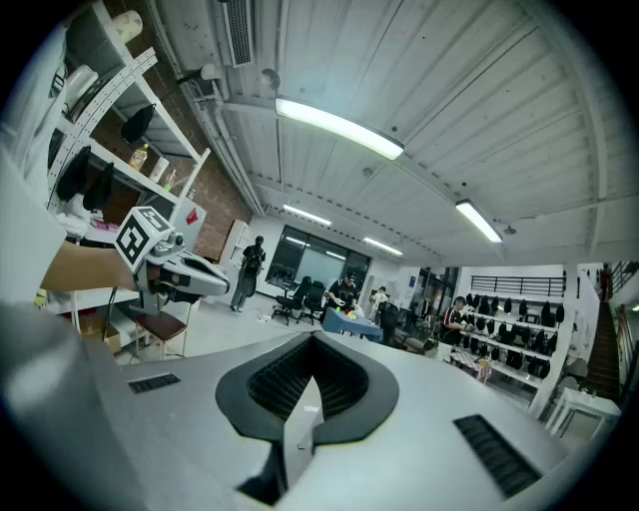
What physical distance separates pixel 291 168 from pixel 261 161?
0.626 meters

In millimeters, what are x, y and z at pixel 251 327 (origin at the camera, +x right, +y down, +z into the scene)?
(-1111, 1199, 2309)

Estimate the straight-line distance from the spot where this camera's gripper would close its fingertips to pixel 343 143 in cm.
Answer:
213.6

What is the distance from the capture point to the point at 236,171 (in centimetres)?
229.9

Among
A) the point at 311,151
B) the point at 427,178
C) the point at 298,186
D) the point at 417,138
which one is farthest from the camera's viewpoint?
the point at 298,186

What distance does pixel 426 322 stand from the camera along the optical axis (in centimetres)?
381.3

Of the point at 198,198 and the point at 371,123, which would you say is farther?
the point at 198,198

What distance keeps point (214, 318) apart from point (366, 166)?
3.287m

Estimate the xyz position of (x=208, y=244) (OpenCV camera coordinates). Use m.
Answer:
(-2.283, -0.276, 2.779)

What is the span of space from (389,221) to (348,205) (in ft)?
3.232

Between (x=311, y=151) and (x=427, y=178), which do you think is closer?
(x=427, y=178)

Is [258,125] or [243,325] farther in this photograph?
[243,325]

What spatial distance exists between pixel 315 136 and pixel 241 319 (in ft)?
10.263

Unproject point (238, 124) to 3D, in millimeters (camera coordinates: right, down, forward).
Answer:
(-1142, -1934, 1624)

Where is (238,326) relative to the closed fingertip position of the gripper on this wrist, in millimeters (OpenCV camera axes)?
(-1274, 1085, 2071)

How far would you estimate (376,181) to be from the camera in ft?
6.859

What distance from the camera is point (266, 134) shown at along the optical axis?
5.794 feet

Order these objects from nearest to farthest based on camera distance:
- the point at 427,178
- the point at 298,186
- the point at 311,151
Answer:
the point at 427,178, the point at 311,151, the point at 298,186

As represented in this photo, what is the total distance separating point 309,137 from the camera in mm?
1674

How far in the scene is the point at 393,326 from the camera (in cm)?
233.4

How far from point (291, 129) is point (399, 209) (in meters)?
2.246

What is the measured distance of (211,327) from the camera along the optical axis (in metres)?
1.786

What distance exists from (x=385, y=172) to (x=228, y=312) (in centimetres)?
351.0

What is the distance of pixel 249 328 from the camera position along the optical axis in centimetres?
225.3

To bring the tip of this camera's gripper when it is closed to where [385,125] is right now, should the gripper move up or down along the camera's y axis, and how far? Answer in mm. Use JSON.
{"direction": "up", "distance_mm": 1390}

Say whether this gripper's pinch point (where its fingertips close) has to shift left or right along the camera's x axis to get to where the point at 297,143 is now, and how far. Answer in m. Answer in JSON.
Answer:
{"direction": "left", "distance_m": 0.272}

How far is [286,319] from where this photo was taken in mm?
3276
